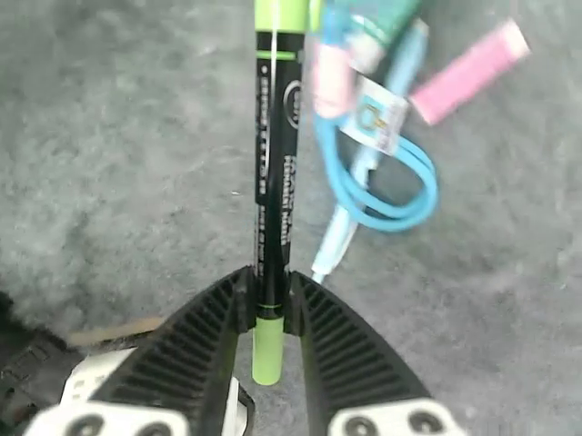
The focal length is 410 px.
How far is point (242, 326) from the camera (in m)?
0.117
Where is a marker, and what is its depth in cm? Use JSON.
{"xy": [274, 163], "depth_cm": 10.9}
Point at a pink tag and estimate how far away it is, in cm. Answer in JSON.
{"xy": [468, 72], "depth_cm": 19.5}
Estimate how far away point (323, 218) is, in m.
0.221
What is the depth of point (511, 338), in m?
0.251
